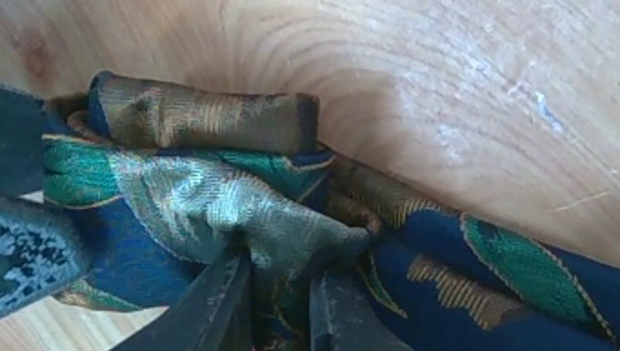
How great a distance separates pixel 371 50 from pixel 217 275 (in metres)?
0.05

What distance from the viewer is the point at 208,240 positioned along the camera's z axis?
136mm

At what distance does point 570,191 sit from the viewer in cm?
13.0

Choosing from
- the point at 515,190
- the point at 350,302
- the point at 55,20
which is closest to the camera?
the point at 350,302

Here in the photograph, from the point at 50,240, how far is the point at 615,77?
0.320ft

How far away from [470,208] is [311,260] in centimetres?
3.1

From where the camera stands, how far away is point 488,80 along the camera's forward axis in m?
0.13

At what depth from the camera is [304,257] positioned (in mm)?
132

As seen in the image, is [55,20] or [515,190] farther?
[55,20]

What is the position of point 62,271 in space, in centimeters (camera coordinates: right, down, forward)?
(-4.4, 1.7, 13.8)

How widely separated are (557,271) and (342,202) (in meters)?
0.04

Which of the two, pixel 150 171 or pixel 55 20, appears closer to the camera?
pixel 150 171

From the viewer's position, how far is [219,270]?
0.438ft

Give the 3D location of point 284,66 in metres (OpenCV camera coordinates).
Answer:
(-0.005, -0.022, 0.155)

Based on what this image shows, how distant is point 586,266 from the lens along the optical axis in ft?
0.42

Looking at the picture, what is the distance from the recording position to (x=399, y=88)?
0.14 m

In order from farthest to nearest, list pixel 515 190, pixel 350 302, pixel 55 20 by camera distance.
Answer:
pixel 55 20 > pixel 515 190 > pixel 350 302

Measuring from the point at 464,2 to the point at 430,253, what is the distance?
4.4 centimetres

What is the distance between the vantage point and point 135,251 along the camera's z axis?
0.465 feet

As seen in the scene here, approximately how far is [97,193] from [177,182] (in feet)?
0.06

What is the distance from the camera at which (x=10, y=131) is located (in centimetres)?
17.6

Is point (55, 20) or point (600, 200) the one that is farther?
point (55, 20)

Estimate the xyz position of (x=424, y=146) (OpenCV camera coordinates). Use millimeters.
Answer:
(21, -5, 142)
